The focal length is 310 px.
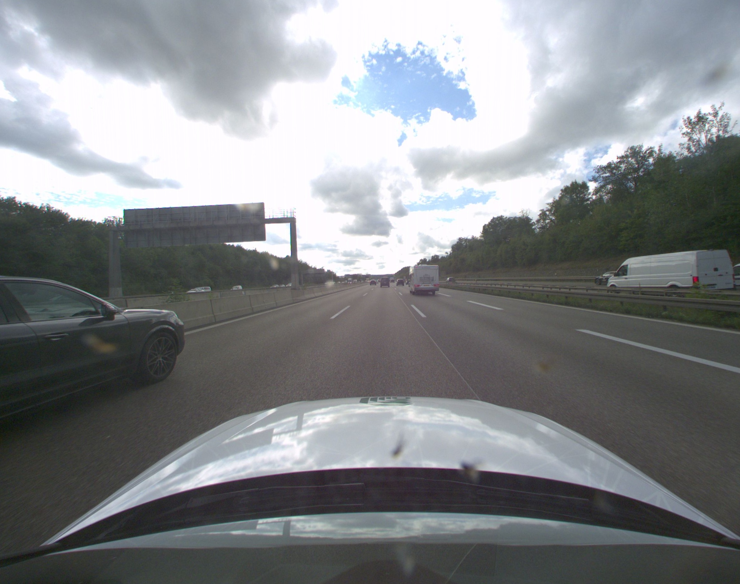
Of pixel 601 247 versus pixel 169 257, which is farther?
pixel 169 257

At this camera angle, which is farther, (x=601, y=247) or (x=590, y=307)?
(x=601, y=247)

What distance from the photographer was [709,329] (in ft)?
26.3

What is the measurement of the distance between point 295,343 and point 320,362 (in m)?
2.06

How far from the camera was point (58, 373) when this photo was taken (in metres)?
3.49

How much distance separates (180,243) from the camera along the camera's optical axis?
33.0m

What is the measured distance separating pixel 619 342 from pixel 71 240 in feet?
255

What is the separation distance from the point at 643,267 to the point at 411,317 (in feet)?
53.9

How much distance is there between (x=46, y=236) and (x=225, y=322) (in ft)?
211

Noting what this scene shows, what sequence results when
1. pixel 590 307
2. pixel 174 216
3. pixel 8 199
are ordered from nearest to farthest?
1. pixel 590 307
2. pixel 174 216
3. pixel 8 199

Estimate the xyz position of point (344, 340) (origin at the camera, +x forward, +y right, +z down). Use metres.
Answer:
(7.90, -0.63, 1.20)

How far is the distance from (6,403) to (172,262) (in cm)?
8769

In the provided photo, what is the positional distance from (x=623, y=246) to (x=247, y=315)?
43.7 metres

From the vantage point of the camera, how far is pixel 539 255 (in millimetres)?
58334

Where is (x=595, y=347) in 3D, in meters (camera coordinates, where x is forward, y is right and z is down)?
(6.36, 4.68, 1.14)

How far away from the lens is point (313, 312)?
1491cm

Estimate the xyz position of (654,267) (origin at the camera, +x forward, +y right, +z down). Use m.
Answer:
(17.61, 16.67, -1.42)

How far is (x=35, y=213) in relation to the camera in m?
54.5

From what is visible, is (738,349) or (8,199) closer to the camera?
(738,349)

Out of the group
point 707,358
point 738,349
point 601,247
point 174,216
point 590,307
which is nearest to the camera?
point 707,358

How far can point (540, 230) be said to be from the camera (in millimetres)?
71659

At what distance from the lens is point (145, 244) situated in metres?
33.2

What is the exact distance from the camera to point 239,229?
32.4m
